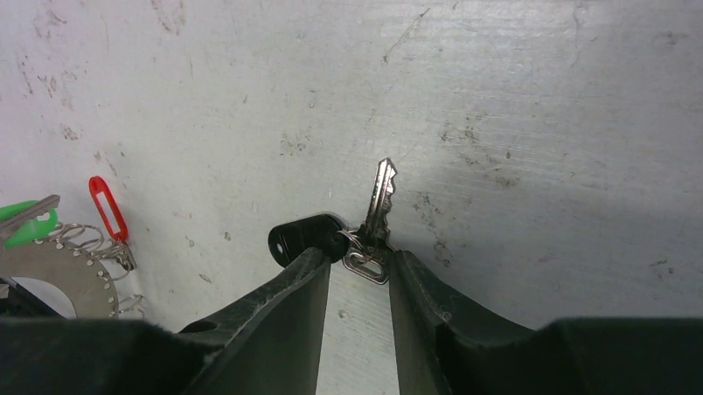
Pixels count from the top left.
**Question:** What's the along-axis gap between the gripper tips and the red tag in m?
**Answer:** Roughly 0.096 meters.

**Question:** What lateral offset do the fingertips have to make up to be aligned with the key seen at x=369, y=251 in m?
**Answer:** 0.005 meters right.

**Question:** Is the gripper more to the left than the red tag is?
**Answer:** No

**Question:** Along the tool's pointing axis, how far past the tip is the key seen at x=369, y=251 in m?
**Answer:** I'd say 0.005 meters.

